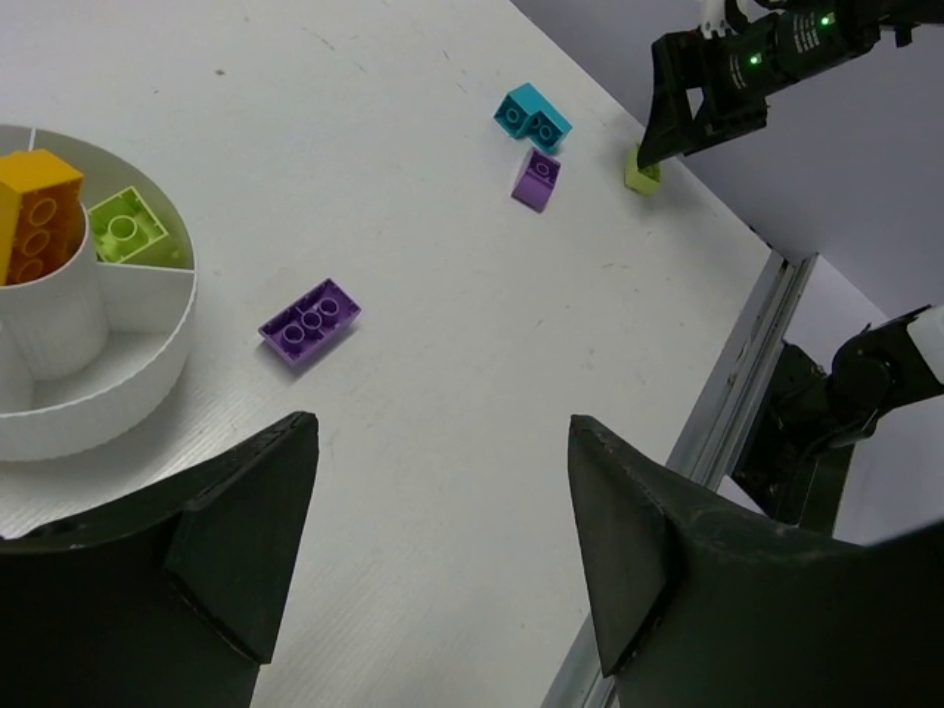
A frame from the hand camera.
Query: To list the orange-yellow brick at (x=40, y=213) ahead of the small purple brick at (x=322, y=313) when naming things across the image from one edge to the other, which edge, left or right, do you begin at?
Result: left
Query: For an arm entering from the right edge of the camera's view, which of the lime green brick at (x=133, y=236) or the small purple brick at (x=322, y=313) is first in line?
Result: the small purple brick
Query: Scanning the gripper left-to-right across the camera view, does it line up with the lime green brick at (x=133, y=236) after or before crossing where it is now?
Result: before
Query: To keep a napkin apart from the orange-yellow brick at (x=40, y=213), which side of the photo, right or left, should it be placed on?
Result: right
